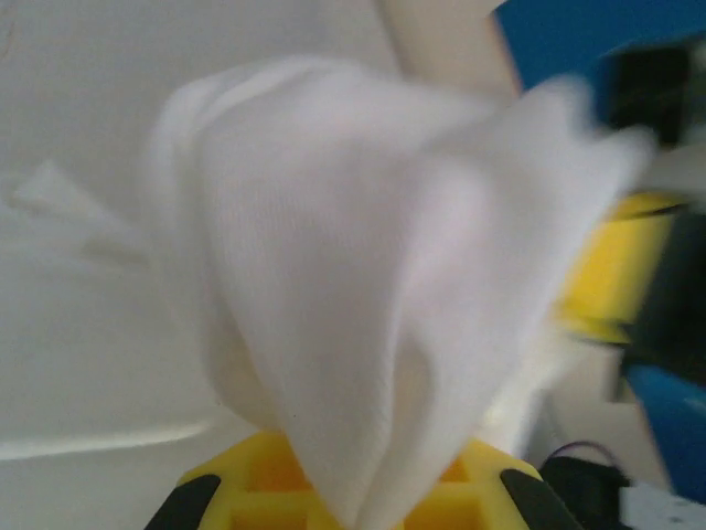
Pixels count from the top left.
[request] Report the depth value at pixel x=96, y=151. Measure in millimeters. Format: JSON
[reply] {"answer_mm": 266}
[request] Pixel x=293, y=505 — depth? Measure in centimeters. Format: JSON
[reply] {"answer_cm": 5.9}
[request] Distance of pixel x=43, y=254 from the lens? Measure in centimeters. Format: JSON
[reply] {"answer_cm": 23.0}
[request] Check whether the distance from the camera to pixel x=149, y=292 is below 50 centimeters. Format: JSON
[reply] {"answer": true}
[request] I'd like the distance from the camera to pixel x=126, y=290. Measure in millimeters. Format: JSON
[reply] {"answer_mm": 256}
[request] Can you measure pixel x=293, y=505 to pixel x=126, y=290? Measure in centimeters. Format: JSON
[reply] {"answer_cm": 23.5}
